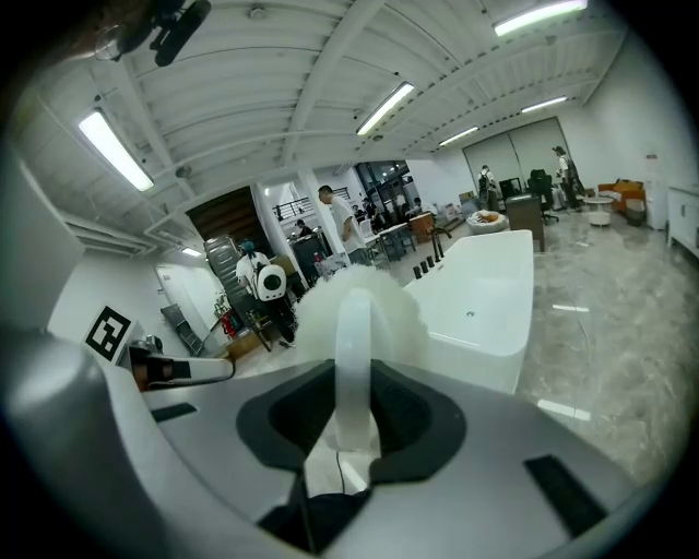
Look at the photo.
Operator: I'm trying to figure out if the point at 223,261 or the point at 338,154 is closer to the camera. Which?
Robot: point at 223,261
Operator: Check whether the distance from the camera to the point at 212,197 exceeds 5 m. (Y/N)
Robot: N.
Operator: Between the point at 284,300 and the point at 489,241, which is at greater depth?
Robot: point at 284,300
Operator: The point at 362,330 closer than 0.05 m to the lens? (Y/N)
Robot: N.
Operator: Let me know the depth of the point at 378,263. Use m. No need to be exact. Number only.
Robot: 3.6
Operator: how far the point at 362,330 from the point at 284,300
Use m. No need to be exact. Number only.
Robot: 2.2
